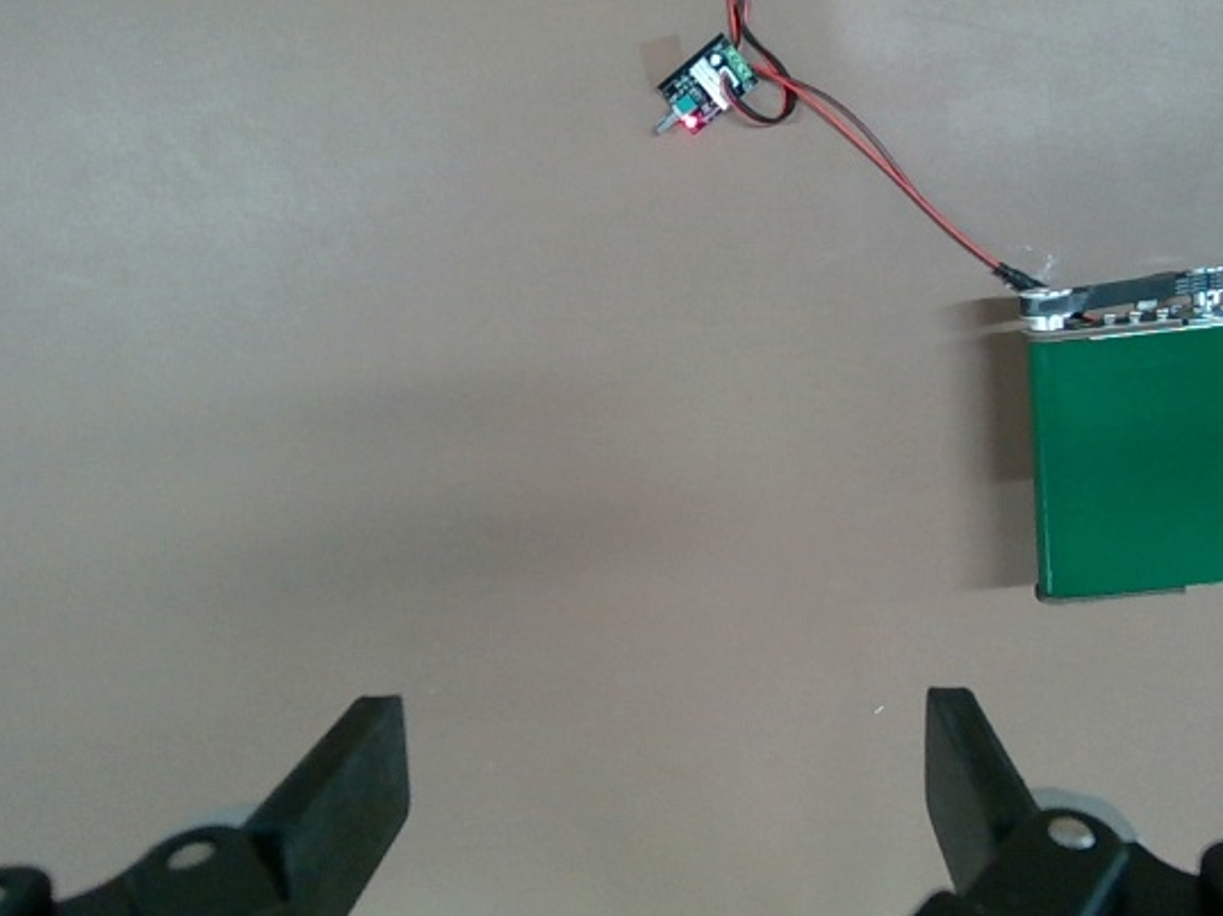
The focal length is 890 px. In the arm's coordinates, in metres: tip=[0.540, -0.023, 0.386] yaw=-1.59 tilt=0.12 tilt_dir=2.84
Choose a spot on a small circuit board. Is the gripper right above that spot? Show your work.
Small circuit board: at (702, 90)
Where the gripper would land: (730, 354)
Offset right in the picture: about -0.013 m
Offset up in the picture: about 0.157 m
Picture right, in the arm's axes = (cos(yaw), sin(yaw)) = (cos(-1.59), sin(-1.59)) = (-0.019, -1.000)
Picture up, in the arm's axes = (-sin(yaw), cos(yaw)) = (1.000, -0.019)
Move = offset right * picture right + offset up * picture up = -0.013 * (-0.019, -1.000) + 0.157 * (1.000, -0.019) = (0.157, 0.010) m
Goal = tip + move = (0.540, -0.023) + (0.157, 0.010) = (0.697, -0.013) m
Length of the move = sqrt(0.157^2 + 0.010^2) = 0.157 m
Lined up (within 0.02 m)? 0.157 >= 0.02, so no
